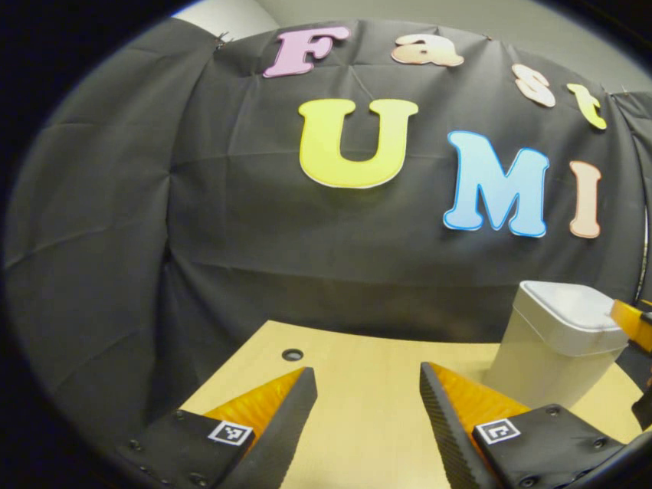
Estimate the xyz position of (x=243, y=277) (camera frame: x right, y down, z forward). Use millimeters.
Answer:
(-257, 111, 717)

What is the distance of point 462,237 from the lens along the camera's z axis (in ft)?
1.87

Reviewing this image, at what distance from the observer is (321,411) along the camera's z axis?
36.6 cm

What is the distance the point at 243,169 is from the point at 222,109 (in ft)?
0.98

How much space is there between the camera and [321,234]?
64.9 cm

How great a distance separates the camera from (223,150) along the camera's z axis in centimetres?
68.1

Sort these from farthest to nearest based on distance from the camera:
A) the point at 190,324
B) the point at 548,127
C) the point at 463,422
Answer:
the point at 190,324 → the point at 548,127 → the point at 463,422

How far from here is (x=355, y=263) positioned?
640 mm

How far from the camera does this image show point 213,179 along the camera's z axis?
699 mm

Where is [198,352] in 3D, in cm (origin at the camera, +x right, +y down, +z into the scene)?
(-54.9, 48.2, 81.8)

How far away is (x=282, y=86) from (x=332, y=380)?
935 millimetres

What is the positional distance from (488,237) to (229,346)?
93.8 centimetres

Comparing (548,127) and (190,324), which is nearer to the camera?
(548,127)

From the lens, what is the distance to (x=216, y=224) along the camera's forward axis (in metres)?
0.71

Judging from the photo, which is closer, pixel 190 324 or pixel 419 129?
pixel 419 129

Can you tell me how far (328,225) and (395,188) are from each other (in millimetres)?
207

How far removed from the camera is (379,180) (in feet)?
1.96

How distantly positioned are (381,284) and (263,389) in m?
0.57

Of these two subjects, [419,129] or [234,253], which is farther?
[234,253]

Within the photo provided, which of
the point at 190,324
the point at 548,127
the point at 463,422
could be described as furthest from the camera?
the point at 190,324

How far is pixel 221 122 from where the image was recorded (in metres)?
0.67

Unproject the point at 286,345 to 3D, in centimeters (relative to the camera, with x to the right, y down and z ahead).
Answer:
(-11.1, 29.6, 59.0)

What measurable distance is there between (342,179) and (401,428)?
65.4 cm
